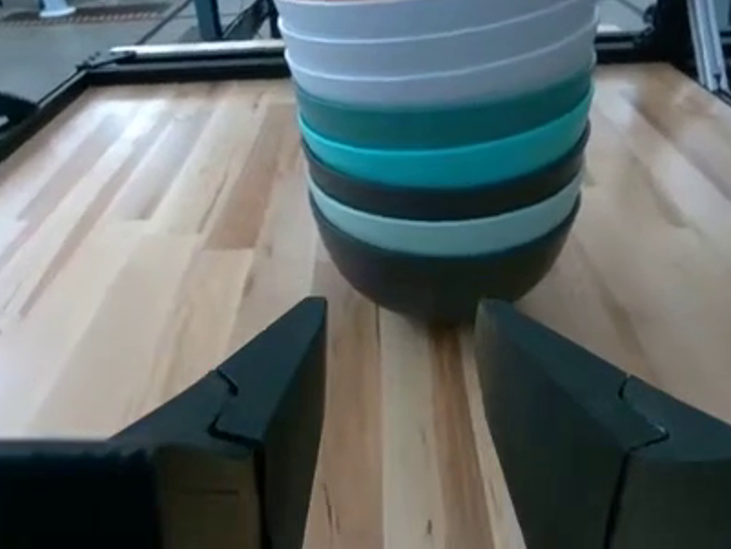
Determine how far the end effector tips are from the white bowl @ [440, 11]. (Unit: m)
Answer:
0.148
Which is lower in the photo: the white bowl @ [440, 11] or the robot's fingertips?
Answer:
the robot's fingertips
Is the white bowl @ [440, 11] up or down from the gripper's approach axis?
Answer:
up
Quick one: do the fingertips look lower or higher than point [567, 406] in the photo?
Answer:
higher
